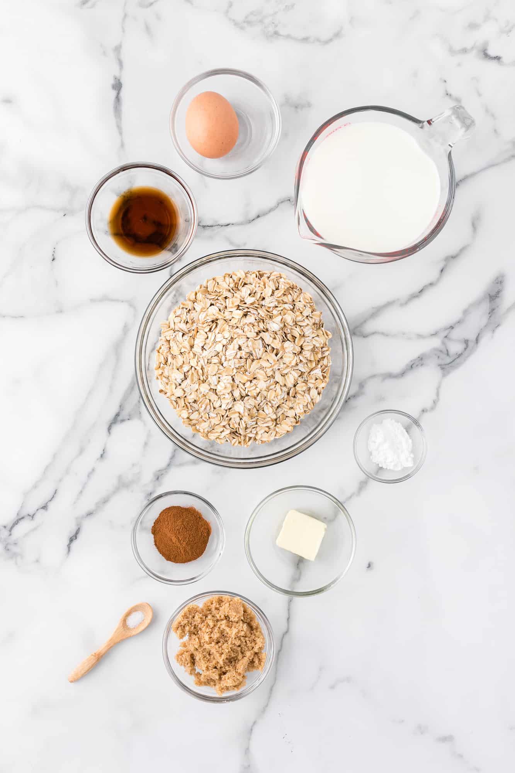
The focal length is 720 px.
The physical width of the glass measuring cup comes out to 12.1 cm.
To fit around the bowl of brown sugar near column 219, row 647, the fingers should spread 9.5 cm.
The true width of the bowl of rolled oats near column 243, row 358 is 17.4 cm.
